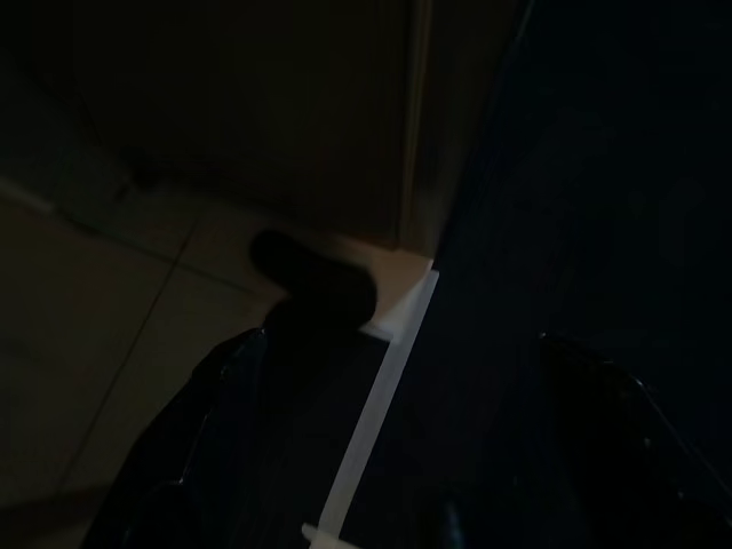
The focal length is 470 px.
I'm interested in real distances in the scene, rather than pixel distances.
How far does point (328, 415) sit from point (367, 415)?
55mm

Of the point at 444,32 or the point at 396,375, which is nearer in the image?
the point at 444,32

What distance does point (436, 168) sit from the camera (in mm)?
449

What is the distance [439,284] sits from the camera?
0.703 meters

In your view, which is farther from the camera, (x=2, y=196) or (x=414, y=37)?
(x=2, y=196)

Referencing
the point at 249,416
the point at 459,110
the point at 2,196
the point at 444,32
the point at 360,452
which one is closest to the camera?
the point at 249,416

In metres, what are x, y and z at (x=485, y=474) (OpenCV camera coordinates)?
(0.154, 0.272, 0.628)

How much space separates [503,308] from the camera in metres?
0.690

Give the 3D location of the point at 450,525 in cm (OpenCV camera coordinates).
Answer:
(10.4, 33.3, 61.2)

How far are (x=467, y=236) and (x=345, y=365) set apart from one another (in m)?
0.270

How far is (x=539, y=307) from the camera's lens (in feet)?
2.262

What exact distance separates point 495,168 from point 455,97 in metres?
0.436

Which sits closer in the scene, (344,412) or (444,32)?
(444,32)

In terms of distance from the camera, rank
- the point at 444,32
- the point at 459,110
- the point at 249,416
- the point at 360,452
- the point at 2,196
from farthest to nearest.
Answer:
the point at 2,196, the point at 360,452, the point at 459,110, the point at 444,32, the point at 249,416

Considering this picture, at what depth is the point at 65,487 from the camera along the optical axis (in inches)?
26.00

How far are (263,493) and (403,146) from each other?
1.622 feet

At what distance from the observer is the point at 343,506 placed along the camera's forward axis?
0.623 metres

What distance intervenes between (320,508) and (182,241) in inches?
17.72

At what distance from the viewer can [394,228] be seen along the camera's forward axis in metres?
0.613

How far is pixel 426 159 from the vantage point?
0.439 metres

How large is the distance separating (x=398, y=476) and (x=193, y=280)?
1.372 ft

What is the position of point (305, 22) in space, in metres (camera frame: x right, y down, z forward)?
(-0.045, -0.173, 0.321)

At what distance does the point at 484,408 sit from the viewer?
650mm
